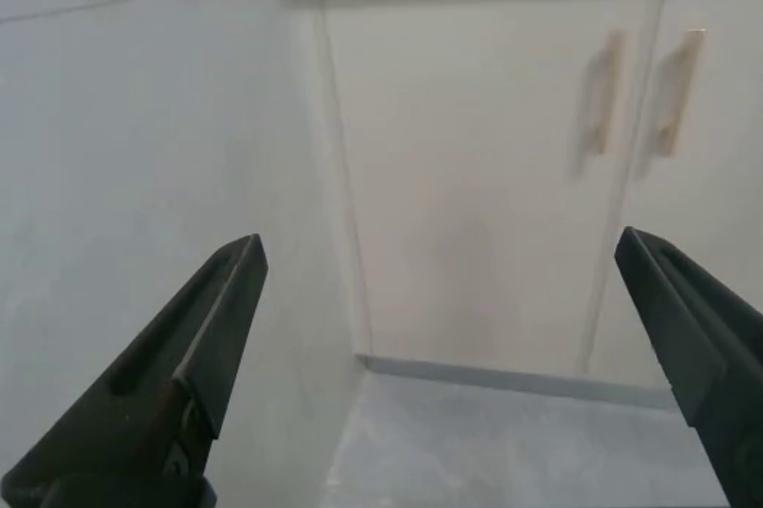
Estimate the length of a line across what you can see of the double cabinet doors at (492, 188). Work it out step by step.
Real size ≈ 35.4 cm
Opposite edges: (352, 188), (613, 188)
Size in the image = 613 - 352 = 261 px
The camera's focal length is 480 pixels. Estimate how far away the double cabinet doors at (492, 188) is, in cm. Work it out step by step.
Depth = focal length * real size / size in the image = 480 * 35.4 / 261 = 65.1 cm
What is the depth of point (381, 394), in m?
0.945
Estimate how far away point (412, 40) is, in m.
0.559
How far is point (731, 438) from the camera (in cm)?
8.8
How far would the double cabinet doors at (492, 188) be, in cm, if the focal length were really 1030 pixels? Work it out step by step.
Depth = focal length * real size / size in the image = 1030 * 35.4 / 261 = 139.7 cm
